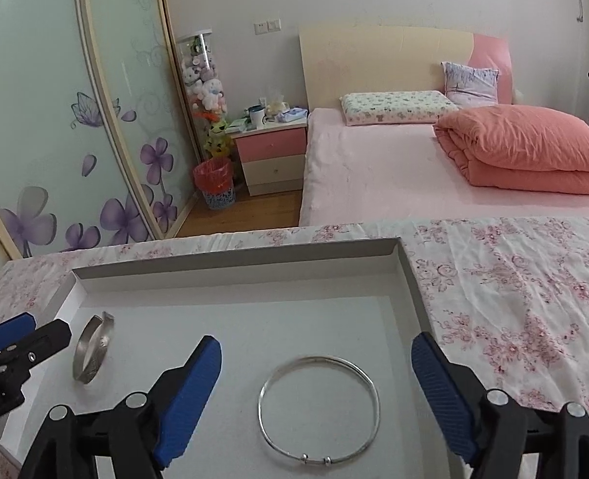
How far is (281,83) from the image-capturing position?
188.9cm

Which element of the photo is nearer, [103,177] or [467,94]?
[103,177]

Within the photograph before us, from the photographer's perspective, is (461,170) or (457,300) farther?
(461,170)

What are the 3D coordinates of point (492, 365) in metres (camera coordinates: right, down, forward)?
(0.126, 0.079, 0.149)

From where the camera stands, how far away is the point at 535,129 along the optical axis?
0.748 meters

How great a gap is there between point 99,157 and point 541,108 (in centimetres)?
199.5

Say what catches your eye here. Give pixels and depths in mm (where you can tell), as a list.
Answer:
- floral bench cloth (561,313): 160 mm
- floral pink cloth (537,313): 168 mm
- shallow white tray (239,266): 240 mm
- thin bangle (318,412)

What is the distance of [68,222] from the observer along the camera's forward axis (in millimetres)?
999

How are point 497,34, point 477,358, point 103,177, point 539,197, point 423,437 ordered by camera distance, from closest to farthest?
point 423,437 < point 477,358 < point 539,197 < point 103,177 < point 497,34

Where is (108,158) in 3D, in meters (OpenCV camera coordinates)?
(-0.930, -0.416, 1.258)

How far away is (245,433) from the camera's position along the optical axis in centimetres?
14.6

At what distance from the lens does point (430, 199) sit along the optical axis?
886 mm

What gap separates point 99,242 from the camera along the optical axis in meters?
1.184

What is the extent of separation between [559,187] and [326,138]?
1.089m

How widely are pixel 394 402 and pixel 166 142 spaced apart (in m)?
1.987

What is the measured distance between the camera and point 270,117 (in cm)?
185.7

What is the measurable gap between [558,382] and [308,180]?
3.486 ft

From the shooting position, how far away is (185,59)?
5.412 ft
